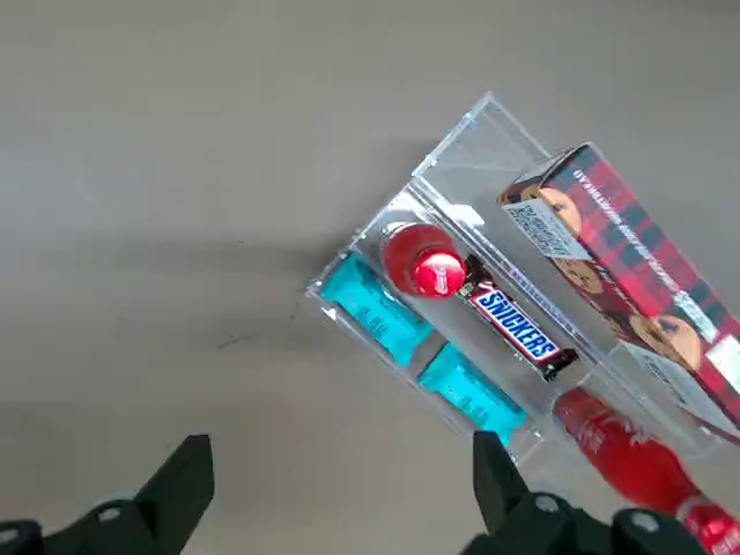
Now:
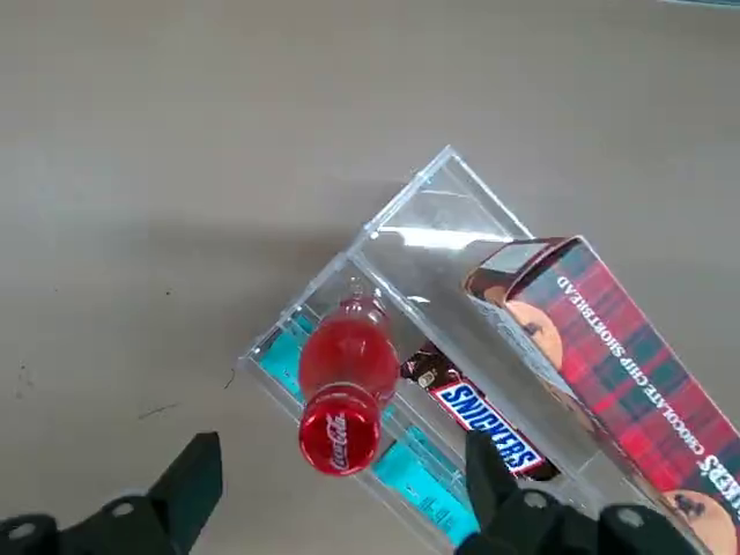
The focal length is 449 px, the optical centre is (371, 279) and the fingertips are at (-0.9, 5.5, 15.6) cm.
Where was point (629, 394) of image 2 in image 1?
[625, 250]
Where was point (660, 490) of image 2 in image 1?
[649, 316]
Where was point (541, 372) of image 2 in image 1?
[562, 251]
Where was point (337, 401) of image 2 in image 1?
[436, 250]
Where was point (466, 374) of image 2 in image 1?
[498, 281]
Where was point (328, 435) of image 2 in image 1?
[434, 270]
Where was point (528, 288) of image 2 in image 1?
[555, 179]
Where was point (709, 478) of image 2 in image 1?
[681, 306]
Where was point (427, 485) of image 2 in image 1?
[465, 386]
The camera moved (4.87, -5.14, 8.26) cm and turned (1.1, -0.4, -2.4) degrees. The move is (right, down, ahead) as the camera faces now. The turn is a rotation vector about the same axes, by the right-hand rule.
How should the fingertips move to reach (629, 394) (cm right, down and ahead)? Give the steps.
Match in image 1: (625, 250)
Lens distortion: small
With the camera's turn undone = (625, 250) rotated by (-1.1, 0.4, 2.4) degrees = (630, 269)
Disparity in y = 269 - 394 = -125 px
Pixels from centre = 269 - 279 = -10 px
Depth = (focal length * move down - pixels from centre * move ahead) / disparity = (449 * (-5.14) - (-10) * 8.26) / (-125) = (-2307.86 - (-82.6)) / (-125) = -2225.26 / (-125) = 17.8 cm
Right of the camera = (x - centre x) * depth / focal length = (629 - 371) * 17.8 / 449 = 10.2 cm
Down from the camera = (y - centre y) * depth / focal length = (394 - 279) * 17.8 / 449 = 4.6 cm
From the fingertips = (right, down, depth) - fingertips = (10.2, 4.6, 17.8) - (-0.9, 5.5, 15.6) = (11.1, -0.9, 2.2) cm
Between the fingers? no
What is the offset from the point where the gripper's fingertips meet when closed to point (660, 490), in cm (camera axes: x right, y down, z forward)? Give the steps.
Match in image 1: (649, 316)
Lens distortion: small
With the camera's turn undone = (649, 316) rotated by (-1.1, 0.4, 2.4) degrees = (652, 337)
Disparity in y = 337 - 490 = -153 px
Pixels from centre = 337 - 279 = 58 px
Depth = (focal length * move down - pixels from centre * move ahead) / disparity = (449 * (-5.14) - 58 * 8.26) / (-153) = (-2307.86 - 479.08) / (-153) = -2786.94 / (-153) = 18.2 cm
Right of the camera ≈ 11.9 cm
Down from the camera ≈ 8.7 cm
From the fingertips = (right, down, depth) - fingertips = (11.9, 8.7, 18.2) - (-0.9, 5.5, 15.6) = (12.8, 3.2, 2.6) cm
Between the fingers? no
